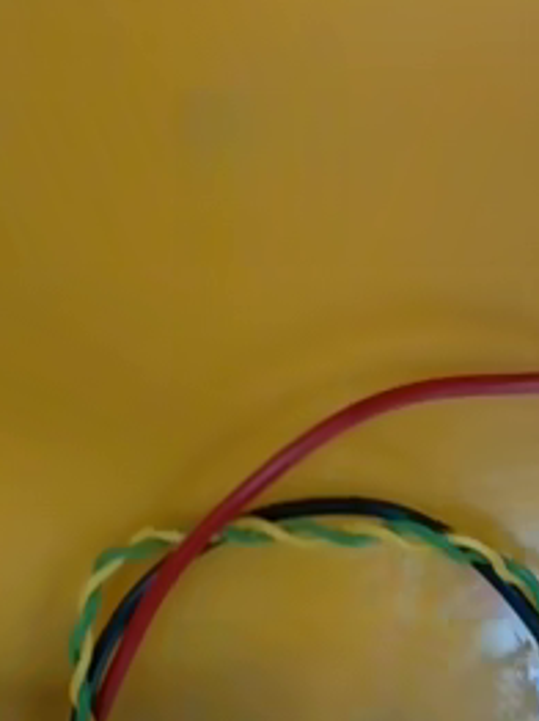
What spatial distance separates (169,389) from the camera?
10.6cm

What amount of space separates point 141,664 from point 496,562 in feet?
0.127

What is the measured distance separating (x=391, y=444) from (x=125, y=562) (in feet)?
0.098

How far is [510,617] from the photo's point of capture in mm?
122

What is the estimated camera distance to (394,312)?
0.345ft

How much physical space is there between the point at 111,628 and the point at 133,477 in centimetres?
1.9

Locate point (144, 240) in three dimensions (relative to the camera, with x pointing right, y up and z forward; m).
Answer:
(-0.012, 0.011, 0.099)

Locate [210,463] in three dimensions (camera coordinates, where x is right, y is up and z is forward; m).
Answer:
(-0.006, -0.010, 0.110)

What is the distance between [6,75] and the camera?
0.299 feet

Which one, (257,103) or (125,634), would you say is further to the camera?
(125,634)

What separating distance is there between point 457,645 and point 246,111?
0.062 metres

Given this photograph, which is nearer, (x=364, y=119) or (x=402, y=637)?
(x=364, y=119)

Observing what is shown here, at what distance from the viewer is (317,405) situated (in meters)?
0.108

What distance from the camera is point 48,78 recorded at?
0.092 m

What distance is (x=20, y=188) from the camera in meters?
0.096

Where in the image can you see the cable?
[323, 510]

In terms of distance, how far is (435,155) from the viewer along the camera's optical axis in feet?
0.325

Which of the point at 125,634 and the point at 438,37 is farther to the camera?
the point at 125,634
